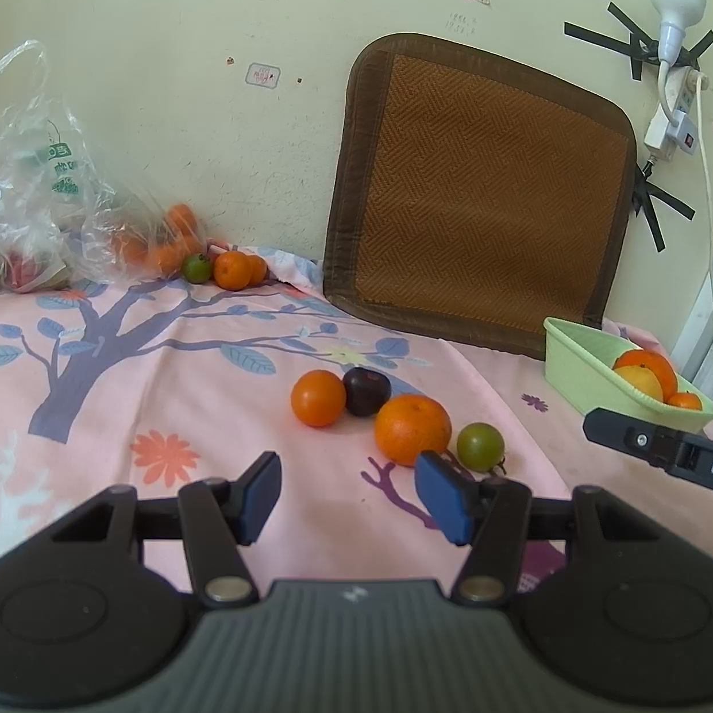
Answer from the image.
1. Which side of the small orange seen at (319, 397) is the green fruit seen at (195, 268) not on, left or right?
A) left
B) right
B) right
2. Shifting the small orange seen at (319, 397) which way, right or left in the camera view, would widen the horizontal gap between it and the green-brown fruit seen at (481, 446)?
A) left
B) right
A) left
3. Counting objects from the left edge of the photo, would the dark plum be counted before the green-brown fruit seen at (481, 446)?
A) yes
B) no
A) yes
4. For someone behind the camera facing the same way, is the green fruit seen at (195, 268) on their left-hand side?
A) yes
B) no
A) yes
